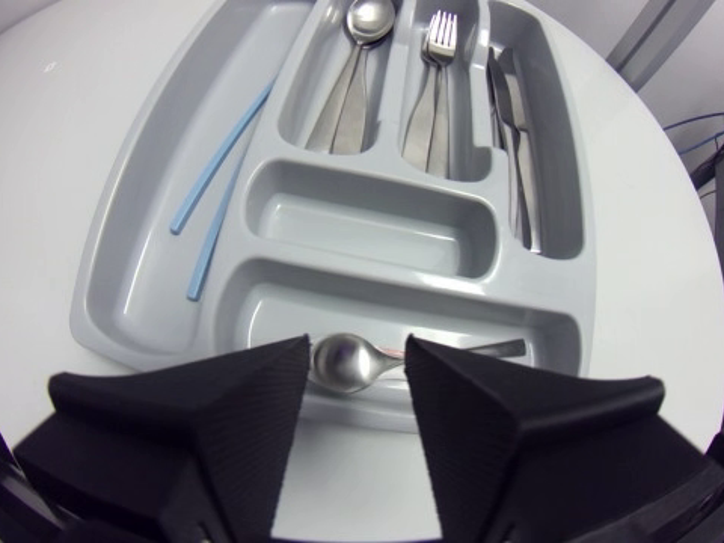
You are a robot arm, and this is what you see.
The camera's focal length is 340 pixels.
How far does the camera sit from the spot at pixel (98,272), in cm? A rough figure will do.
15 centimeters
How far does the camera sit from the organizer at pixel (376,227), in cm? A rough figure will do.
19 centimeters
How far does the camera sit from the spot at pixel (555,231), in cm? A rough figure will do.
20 centimeters
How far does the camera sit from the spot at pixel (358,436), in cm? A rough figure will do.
17 centimeters
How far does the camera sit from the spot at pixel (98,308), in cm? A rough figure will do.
15 centimeters
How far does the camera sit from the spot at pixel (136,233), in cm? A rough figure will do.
17 centimeters
